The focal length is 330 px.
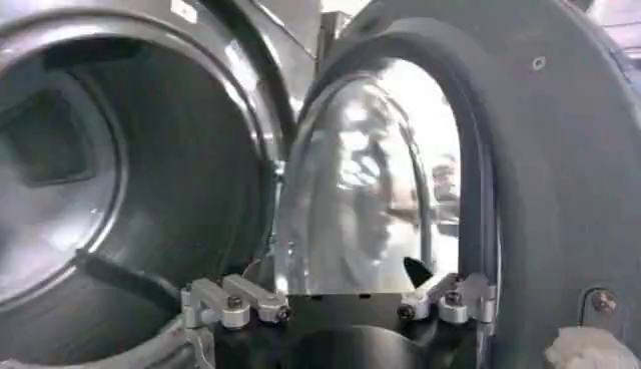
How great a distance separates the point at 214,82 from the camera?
0.48 metres

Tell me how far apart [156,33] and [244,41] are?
0.15 meters

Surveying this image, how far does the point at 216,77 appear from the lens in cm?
47.7

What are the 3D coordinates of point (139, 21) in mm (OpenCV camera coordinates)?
(-200, -184, 361)

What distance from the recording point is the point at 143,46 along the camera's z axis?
1.258 feet

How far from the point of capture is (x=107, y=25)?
0.33 metres

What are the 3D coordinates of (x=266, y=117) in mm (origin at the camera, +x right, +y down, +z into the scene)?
(-97, -126, 589)

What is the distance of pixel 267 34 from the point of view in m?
0.54

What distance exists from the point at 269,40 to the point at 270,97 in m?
0.09

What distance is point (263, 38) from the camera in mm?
531

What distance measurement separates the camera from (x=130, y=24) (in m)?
0.35

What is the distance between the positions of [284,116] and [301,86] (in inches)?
3.89

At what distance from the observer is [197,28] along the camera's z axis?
43.2 cm

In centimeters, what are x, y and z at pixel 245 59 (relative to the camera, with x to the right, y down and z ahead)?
(-12.1, -20.6, 52.6)

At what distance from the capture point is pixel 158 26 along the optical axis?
0.38m
